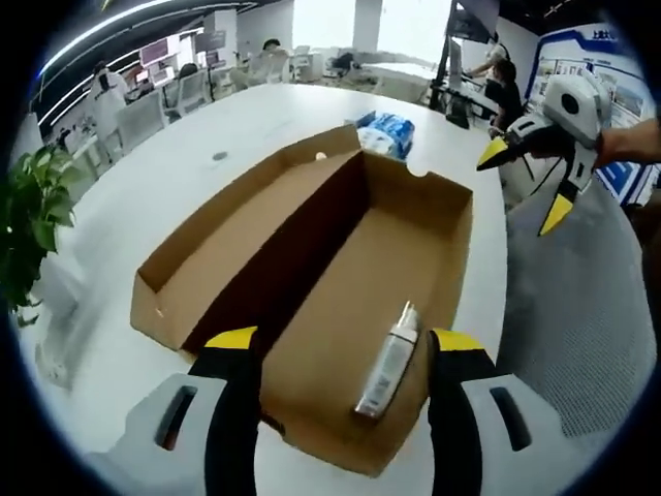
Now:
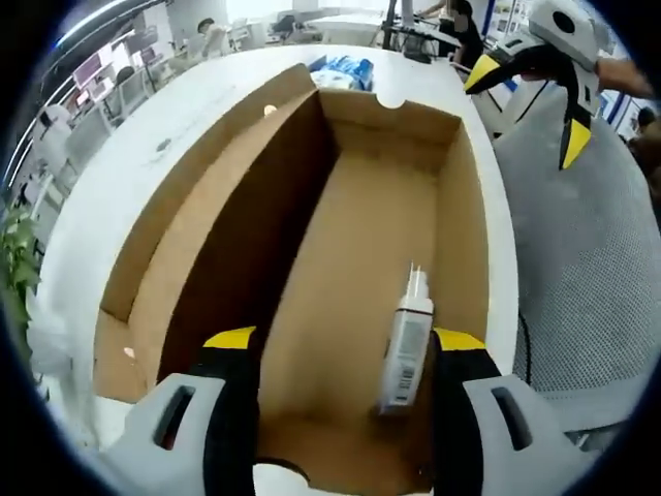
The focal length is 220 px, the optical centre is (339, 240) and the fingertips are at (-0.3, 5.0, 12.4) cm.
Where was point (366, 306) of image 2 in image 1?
[365, 327]
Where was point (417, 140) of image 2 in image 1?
[435, 204]
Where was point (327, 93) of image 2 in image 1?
[369, 155]
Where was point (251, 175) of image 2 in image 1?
[301, 211]
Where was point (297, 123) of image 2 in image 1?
[342, 176]
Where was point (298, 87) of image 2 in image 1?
[346, 145]
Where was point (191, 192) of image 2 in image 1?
[244, 204]
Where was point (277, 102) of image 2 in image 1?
[327, 152]
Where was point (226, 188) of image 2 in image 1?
[281, 216]
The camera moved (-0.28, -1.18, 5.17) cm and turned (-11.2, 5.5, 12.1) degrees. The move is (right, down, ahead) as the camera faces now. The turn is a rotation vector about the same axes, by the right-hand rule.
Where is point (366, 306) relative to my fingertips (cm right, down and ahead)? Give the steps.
Same point in image 1: (365, 327)
Lens distortion: too large to triangulate
Estimated depth ≈ 17.5 cm
Right of the camera ≈ 2.3 cm
Down from the camera ≈ 5.4 cm
Offset = (right, down, depth) - fingertips = (2.3, 5.4, 17.5) - (-0.3, 5.0, 12.4) = (2.6, 0.4, 5.1) cm
Would closing now pinch that exact spot? no
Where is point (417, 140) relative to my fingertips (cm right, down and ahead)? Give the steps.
Same point in image 1: (435, 204)
Lens distortion: too large to triangulate
Estimated depth ≈ 21.0 cm
Right of the camera ≈ 8.5 cm
Down from the camera ≈ -10.9 cm
Offset = (right, down, depth) - fingertips = (8.5, -10.9, 21.0) - (-0.3, 5.0, 12.4) = (8.8, -15.9, 8.6) cm
Would closing now pinch that exact spot? no
